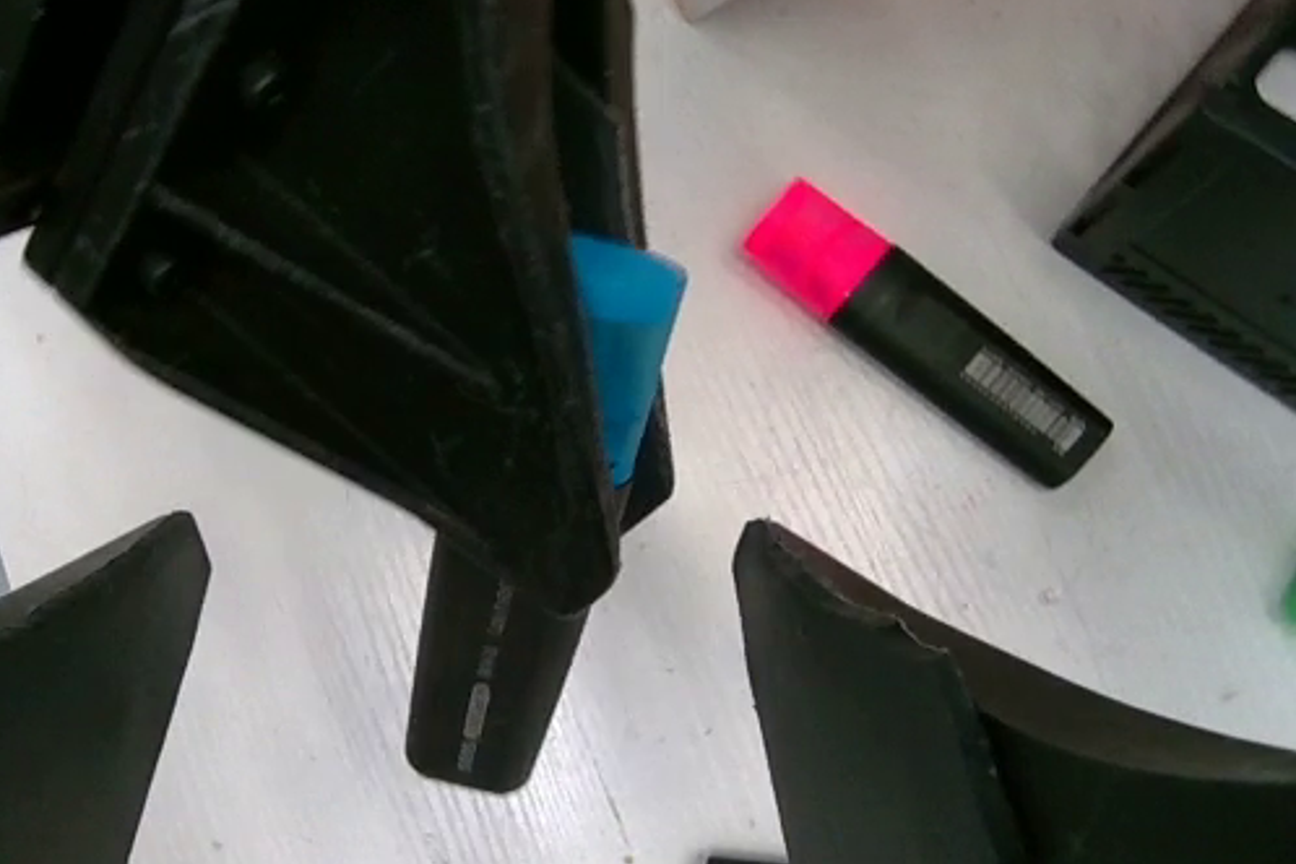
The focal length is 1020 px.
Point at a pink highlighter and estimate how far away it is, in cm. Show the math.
Pixel: (860, 284)
Edges: (766, 214), (1089, 456)
Span in the image = √((1089 - 766)² + (456 - 214)²) = 404 px
Actual span ≈ 10.3 cm
Depth = focal length · actual span / span in the image = 1020 · 10.3 / 404 = 26.0 cm
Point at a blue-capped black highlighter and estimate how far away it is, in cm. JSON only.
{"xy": [495, 657], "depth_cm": 16.4}
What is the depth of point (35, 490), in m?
0.327
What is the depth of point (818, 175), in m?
0.290
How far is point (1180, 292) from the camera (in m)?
0.249
